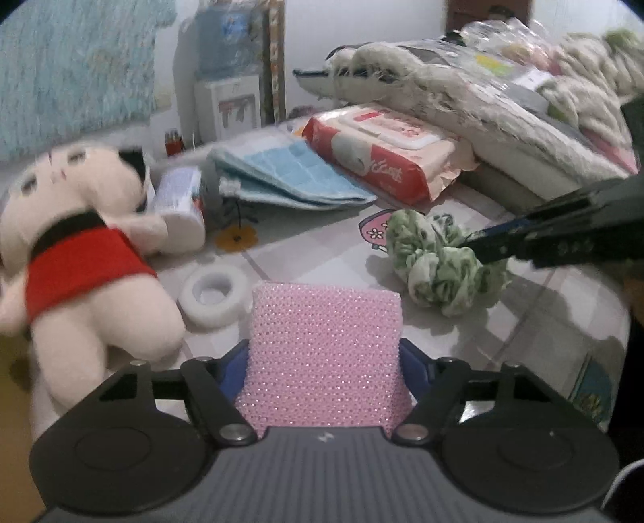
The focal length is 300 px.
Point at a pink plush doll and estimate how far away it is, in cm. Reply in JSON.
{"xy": [75, 240], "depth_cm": 12.8}
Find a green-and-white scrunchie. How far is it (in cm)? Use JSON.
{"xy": [443, 274], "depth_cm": 16.8}
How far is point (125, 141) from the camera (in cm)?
115.8
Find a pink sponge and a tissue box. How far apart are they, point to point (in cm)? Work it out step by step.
Pink sponge: at (323, 360), depth ≈ 12.4 cm
Tissue box: at (399, 153), depth ≈ 26.1 cm
Offset in the image plane ≈ 17.0 cm
Depth offset = 26.1 - 12.4 = 13.7 cm
Distance = sqrt(offset in the image plane^2 + depth offset^2) = sqrt(17.0^2 + 13.7^2) = 21.8 cm
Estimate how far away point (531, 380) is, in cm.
7.5
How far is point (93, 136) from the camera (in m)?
1.017
